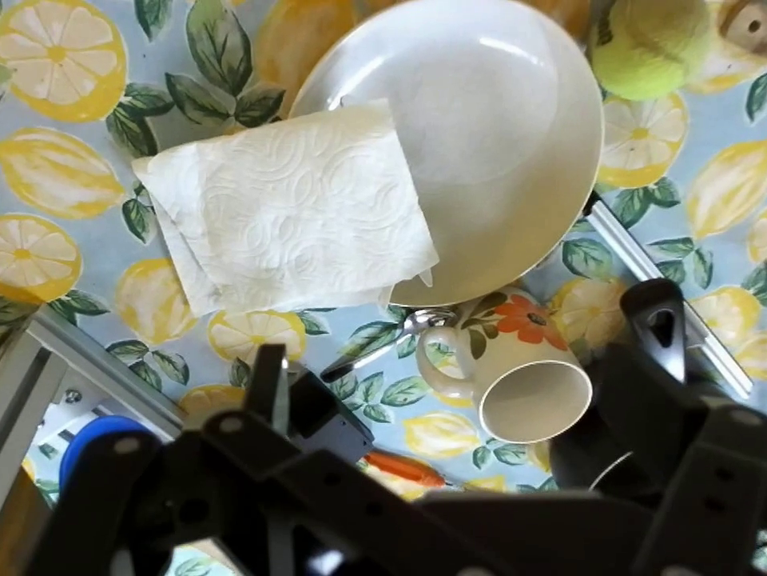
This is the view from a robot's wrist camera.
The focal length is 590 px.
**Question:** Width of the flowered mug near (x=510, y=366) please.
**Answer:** 8.1 cm

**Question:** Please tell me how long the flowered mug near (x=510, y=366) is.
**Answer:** 11.4 cm

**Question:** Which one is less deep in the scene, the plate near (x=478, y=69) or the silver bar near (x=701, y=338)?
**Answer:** the plate

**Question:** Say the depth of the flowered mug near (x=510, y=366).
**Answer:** 40.7 cm

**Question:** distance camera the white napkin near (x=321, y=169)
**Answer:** 37.2 cm

